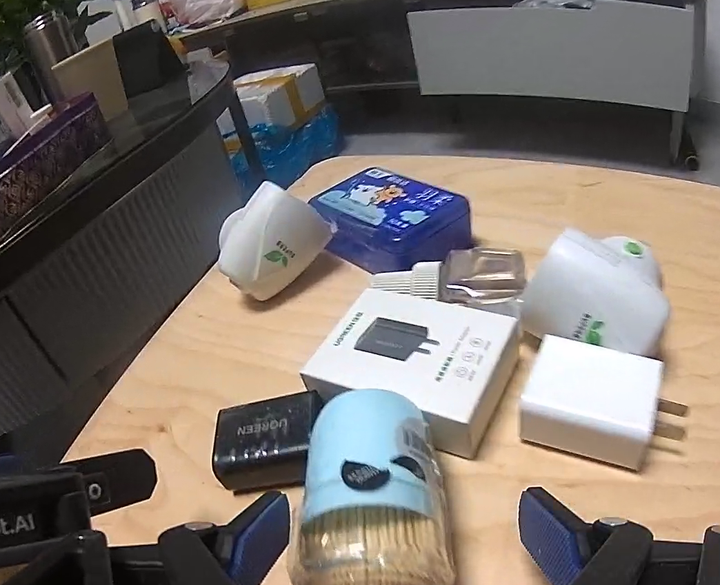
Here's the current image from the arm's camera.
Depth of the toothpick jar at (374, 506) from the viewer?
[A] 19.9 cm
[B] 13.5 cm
[B] 13.5 cm
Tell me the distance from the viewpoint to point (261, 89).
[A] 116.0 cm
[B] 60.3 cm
[A] 116.0 cm
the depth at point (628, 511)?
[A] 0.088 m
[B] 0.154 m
[B] 0.154 m
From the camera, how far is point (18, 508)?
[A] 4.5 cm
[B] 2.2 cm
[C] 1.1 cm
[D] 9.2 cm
[D] 9.2 cm
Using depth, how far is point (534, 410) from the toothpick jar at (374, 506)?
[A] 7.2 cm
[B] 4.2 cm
[A] 7.2 cm
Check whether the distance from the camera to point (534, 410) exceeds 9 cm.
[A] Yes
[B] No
[A] Yes
